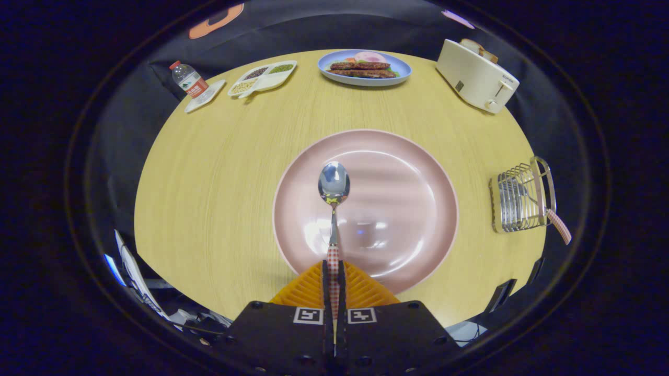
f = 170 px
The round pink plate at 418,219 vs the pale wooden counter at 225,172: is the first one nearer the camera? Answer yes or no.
Yes
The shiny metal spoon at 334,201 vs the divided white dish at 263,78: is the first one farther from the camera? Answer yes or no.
No
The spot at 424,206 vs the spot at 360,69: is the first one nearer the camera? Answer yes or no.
Yes
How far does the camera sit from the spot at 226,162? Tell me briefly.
Roughly 0.21 metres from the viewpoint.
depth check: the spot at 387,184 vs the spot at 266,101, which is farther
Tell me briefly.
The spot at 266,101, it's more distant.
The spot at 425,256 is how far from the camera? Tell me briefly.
It's roughly 0.16 metres from the lens.
